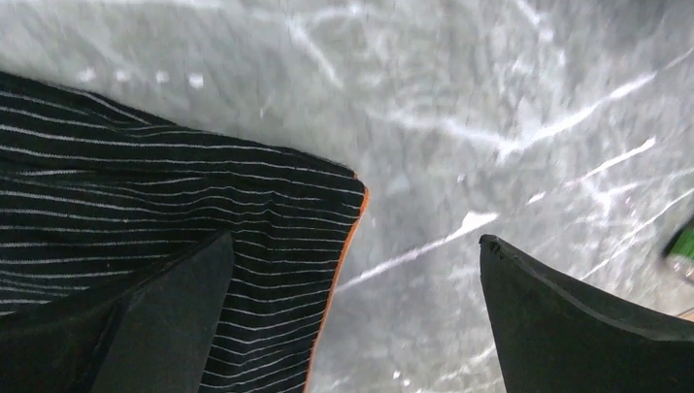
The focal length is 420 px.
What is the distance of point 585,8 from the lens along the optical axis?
0.177 meters

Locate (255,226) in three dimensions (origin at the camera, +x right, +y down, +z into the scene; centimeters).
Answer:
(-3.3, 1.1, 15.4)

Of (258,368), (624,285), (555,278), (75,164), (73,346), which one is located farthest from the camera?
(624,285)

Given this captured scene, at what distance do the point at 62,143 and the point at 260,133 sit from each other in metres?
0.057

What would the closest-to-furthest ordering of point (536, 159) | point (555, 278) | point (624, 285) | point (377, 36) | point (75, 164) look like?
point (555, 278), point (75, 164), point (377, 36), point (536, 159), point (624, 285)

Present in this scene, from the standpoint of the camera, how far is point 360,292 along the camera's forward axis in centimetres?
19.2

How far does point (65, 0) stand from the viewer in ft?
0.380

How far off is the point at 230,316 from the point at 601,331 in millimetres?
131

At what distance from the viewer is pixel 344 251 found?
0.179 metres

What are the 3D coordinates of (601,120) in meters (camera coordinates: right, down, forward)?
(0.130, -0.039, 0.207)

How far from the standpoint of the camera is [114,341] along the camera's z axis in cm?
8.4

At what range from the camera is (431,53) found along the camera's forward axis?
16.0cm

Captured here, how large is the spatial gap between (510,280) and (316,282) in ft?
0.274

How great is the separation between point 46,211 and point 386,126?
4.53 inches

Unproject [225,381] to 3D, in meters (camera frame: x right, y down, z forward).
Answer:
(-0.048, 0.074, 0.172)

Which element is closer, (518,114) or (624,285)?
(518,114)

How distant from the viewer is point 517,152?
0.195 m

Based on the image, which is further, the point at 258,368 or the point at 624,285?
the point at 624,285

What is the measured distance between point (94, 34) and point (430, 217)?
141 millimetres

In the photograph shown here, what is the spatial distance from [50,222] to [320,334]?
113 millimetres

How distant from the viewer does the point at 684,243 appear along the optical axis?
262mm

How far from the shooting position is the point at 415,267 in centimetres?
19.9

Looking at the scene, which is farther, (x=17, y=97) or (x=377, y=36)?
(x=377, y=36)
